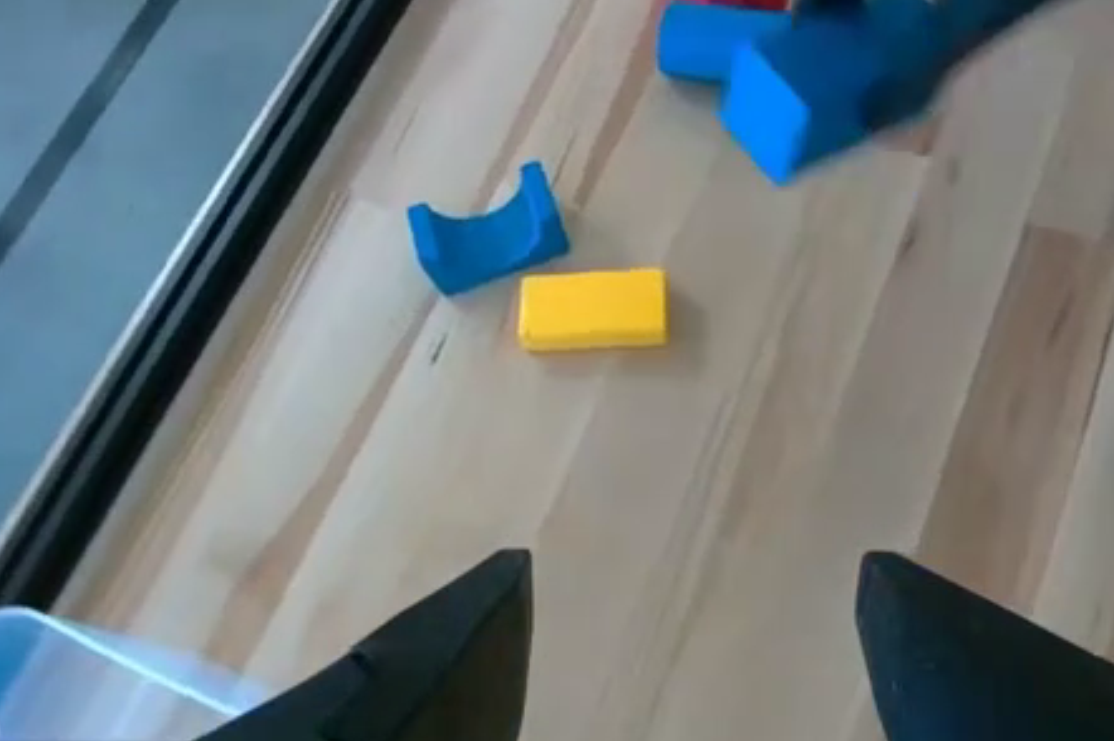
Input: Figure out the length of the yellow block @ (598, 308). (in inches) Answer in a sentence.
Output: The longest visible dimension of the yellow block @ (598, 308) is 2.3 in.
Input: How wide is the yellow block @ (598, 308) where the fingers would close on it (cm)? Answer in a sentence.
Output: The yellow block @ (598, 308) is roughly 3.1 cm across.
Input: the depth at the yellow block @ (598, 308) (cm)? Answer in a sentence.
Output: The camera is separated from the yellow block @ (598, 308) by 33.4 cm.
